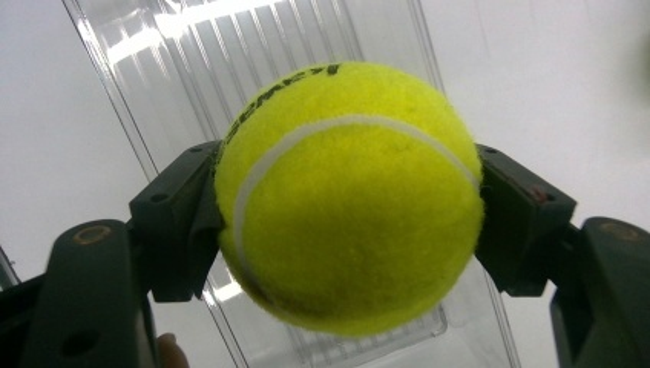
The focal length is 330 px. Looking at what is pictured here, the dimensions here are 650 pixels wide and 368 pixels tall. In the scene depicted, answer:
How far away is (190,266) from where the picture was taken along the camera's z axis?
0.233ft

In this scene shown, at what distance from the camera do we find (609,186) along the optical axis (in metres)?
0.202

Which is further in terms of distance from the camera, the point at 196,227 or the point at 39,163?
the point at 39,163

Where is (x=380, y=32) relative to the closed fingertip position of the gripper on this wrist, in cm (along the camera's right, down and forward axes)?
(2.4, -7.5, 6.6)

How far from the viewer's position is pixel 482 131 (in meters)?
0.188

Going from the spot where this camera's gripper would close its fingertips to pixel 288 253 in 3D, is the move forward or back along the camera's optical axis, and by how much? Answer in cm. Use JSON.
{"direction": "back", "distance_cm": 4.4}

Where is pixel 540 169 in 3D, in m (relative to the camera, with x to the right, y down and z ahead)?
(0.127, -0.009, 0.195)

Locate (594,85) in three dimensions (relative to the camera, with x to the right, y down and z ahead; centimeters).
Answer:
(15.4, -5.7, 18.9)

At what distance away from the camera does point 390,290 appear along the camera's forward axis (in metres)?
0.066

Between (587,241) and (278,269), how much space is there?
0.058 meters

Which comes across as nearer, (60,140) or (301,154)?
(301,154)

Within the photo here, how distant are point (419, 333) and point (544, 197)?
168 mm

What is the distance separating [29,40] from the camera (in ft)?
0.523

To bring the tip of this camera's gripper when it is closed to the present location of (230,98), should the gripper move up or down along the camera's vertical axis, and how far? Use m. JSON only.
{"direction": "up", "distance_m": 0.040}

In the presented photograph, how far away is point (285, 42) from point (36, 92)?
0.126 metres

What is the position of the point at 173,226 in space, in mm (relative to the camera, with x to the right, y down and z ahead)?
(-30, 8, 66)

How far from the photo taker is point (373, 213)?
58 mm

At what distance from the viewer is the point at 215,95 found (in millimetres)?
172

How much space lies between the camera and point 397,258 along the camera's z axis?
0.063 m

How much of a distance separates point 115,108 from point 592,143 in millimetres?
267

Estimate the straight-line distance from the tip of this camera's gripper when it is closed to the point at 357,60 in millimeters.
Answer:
91

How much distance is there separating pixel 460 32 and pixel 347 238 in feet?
0.537

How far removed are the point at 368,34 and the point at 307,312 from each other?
0.494ft

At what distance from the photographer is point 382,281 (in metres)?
0.065

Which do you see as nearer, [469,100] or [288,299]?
[288,299]
